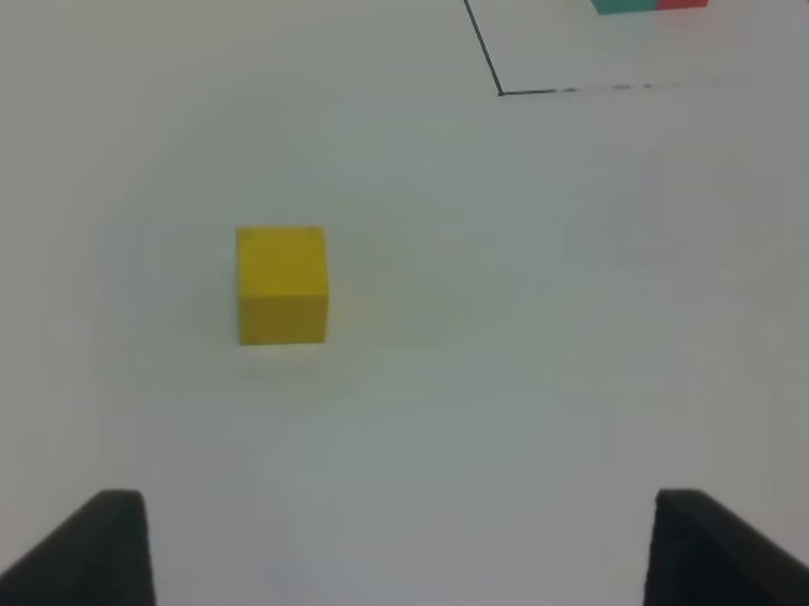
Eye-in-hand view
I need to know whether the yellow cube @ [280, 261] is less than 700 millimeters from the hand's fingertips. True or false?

True

